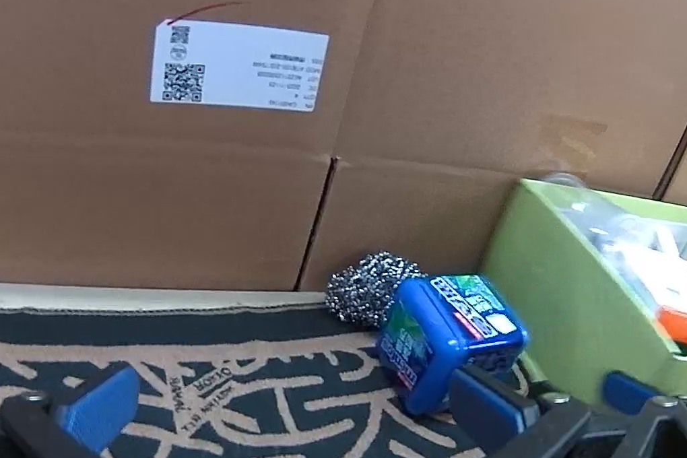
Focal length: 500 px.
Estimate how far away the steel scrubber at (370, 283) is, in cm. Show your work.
Real span ≈ 5.1 cm
Opposite edges: (340, 320), (396, 254)
Span in the image = √((396 - 340)² + (320 - 254)²) = 87 px
Depth = focal length · real span / span in the image = 500 · 5.1 / 87 = 29.3 cm
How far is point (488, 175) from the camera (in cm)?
29.8
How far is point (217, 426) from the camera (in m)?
0.21
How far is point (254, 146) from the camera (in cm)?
24.8
